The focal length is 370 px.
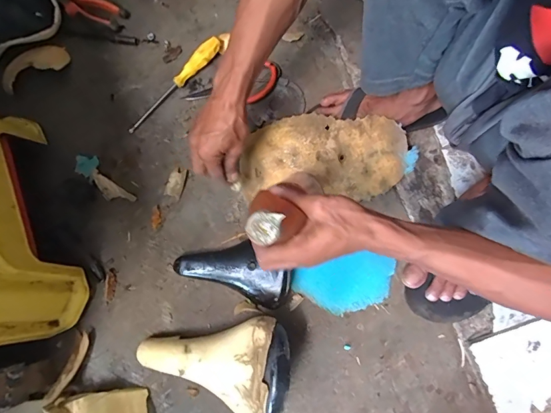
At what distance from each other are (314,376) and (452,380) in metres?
0.209

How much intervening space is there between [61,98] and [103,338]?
424mm

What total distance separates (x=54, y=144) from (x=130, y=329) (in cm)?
34.0

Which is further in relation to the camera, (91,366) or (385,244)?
(91,366)

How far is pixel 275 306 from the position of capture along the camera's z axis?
574 millimetres

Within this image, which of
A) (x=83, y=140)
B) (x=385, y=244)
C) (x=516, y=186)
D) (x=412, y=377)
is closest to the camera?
(x=516, y=186)

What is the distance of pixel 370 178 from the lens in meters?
0.599

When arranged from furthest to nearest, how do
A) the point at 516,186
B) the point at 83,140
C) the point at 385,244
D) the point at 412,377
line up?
1. the point at 83,140
2. the point at 412,377
3. the point at 385,244
4. the point at 516,186

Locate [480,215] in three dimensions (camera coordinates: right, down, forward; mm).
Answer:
(207, 9, 377)

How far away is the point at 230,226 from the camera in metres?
0.621

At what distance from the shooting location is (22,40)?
63.9cm

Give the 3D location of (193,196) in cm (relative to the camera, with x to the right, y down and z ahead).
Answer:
(-13.8, -1.6, 62.8)

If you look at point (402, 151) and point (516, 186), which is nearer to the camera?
point (516, 186)

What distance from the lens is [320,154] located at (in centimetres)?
60.1

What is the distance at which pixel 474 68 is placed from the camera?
0.400 metres

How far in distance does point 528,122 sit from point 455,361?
17.89 inches

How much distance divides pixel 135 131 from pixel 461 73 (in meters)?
0.511

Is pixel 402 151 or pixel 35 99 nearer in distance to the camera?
pixel 402 151

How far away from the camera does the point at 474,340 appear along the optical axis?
566mm

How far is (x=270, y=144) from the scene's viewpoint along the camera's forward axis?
0.625 metres

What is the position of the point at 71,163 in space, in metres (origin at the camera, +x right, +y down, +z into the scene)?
(-0.347, -0.073, 0.635)

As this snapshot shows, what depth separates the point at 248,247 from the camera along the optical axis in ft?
1.974

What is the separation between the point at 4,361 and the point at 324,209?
505 millimetres
